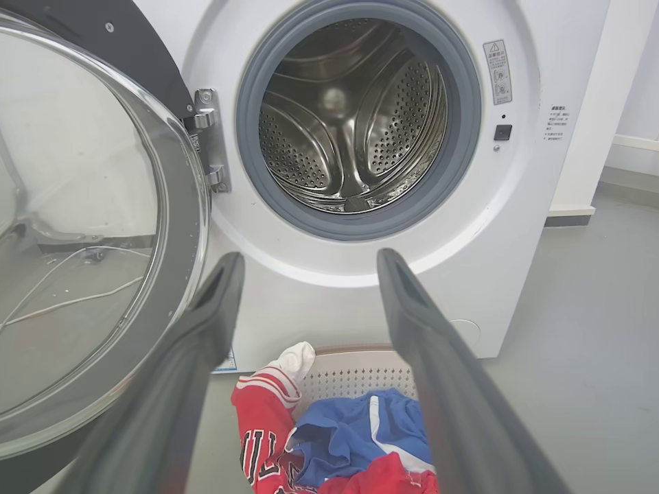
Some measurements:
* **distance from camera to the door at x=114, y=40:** 28.3 cm.
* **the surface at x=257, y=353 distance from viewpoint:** 64.5 cm.
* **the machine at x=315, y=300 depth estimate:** 58.8 cm.
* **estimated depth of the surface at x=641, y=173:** 150.7 cm.
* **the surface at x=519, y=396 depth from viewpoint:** 65.4 cm.
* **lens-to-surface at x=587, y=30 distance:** 40.0 cm.
